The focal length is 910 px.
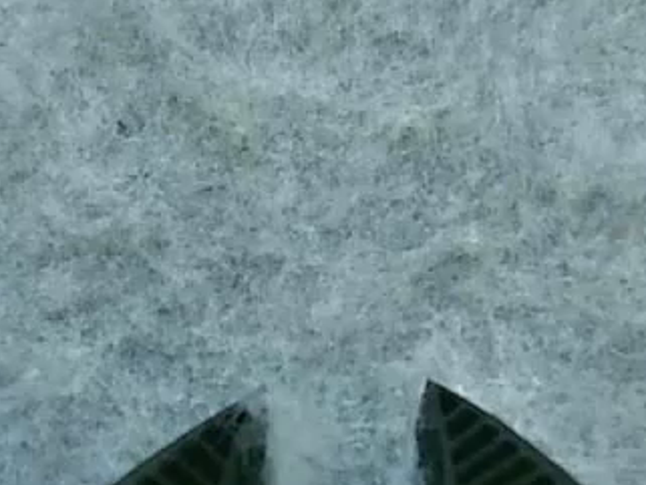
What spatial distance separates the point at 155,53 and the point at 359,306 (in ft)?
0.159

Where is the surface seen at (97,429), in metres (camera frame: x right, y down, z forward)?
(-0.032, 0.027, 0.129)

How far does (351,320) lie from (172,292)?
26mm

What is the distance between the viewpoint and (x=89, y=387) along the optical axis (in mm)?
130

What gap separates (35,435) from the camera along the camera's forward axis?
13.0 cm

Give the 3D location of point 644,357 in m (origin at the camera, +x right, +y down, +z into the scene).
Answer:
(0.045, 0.016, 0.126)

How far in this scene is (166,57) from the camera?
137 millimetres

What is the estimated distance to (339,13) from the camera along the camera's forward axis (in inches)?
5.37

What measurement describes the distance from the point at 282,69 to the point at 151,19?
0.021m

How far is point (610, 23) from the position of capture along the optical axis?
0.134 meters

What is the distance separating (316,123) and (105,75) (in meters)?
0.032

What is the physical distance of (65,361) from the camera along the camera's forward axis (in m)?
0.131

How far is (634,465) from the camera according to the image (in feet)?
0.408

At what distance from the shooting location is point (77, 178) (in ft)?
0.442

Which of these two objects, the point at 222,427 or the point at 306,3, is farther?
the point at 306,3

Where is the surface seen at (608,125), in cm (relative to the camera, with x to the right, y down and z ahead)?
(4.1, -1.7, 13.2)

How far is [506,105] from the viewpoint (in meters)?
0.133

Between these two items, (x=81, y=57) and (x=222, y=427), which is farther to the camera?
(x=81, y=57)
